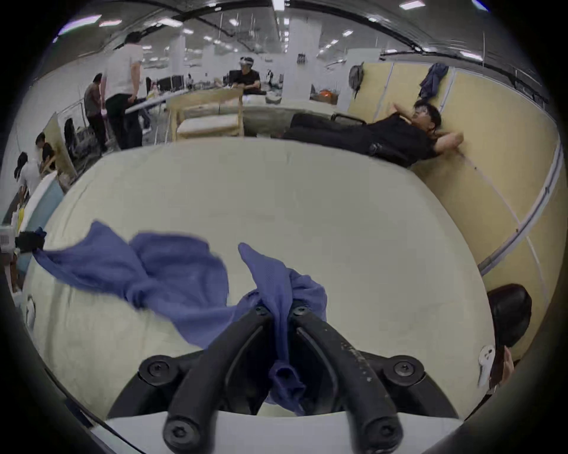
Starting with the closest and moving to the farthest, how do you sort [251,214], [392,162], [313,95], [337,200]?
[251,214] → [337,200] → [392,162] → [313,95]

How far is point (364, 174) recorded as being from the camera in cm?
60.5

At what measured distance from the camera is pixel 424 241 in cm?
40.1

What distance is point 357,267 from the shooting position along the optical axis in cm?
32.3

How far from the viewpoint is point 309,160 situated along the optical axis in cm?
60.9

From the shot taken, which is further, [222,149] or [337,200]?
[222,149]

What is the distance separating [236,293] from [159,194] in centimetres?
38.6

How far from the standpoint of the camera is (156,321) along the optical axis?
204mm

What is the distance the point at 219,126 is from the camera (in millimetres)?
997

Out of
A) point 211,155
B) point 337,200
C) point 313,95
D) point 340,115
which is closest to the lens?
point 337,200

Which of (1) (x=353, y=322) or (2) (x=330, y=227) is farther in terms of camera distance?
(2) (x=330, y=227)

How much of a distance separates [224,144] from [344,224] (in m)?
0.59

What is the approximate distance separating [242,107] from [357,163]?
3.039ft

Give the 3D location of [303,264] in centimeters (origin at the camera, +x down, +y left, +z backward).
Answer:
(7.1, -3.8, -31.8)

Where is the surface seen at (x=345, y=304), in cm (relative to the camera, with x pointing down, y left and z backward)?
(14.0, -11.1, -27.0)

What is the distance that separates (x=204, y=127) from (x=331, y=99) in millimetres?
5575

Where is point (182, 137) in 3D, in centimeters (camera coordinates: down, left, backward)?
(-66.0, 75.1, -97.3)

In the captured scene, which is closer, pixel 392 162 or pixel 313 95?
pixel 392 162

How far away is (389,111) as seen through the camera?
3.111 ft

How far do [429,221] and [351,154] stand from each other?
47.1 centimetres

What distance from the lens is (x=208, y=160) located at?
0.55 metres

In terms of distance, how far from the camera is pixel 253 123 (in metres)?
1.47

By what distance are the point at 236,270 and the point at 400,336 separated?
34.6 centimetres
